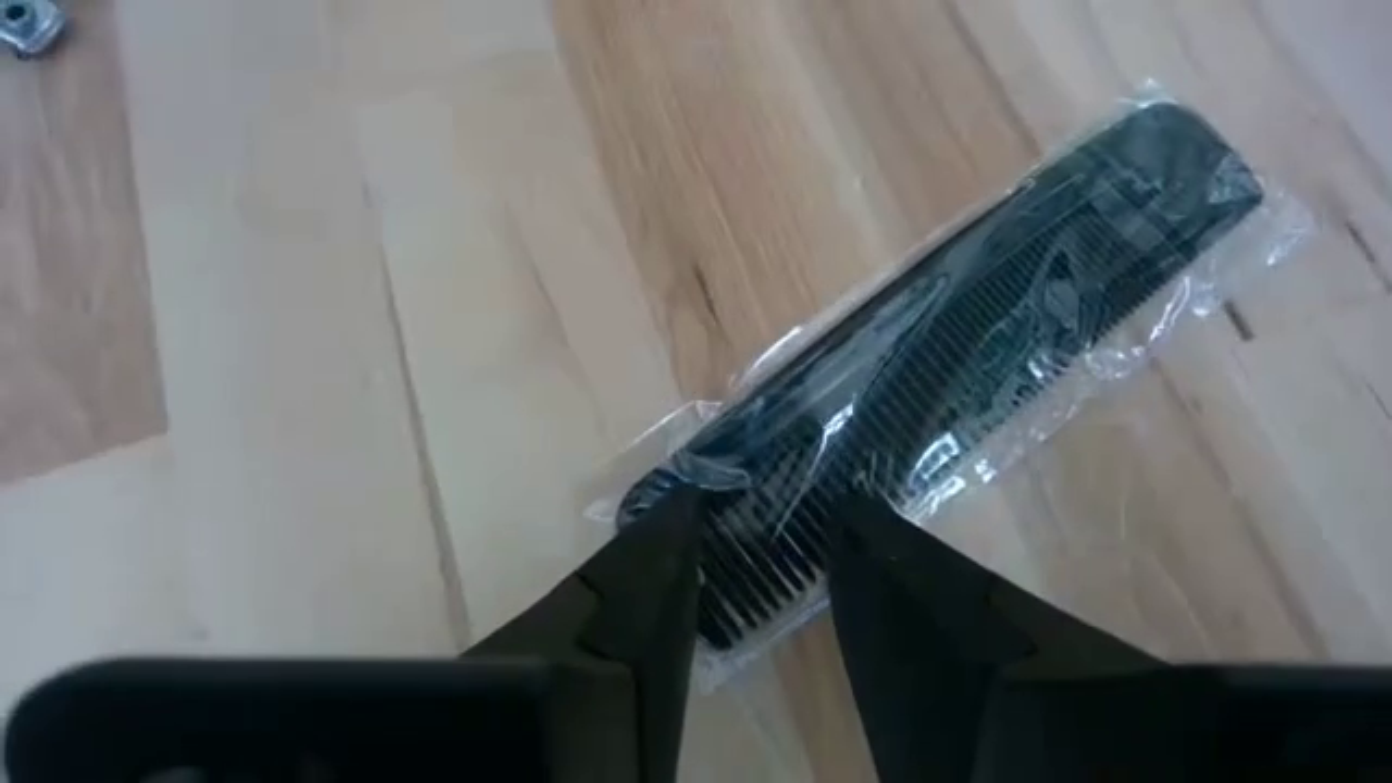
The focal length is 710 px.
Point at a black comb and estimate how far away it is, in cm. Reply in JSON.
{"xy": [862, 423], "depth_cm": 10.6}
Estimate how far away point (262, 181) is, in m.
0.13
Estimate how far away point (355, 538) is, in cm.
11.0
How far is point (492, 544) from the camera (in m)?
0.11
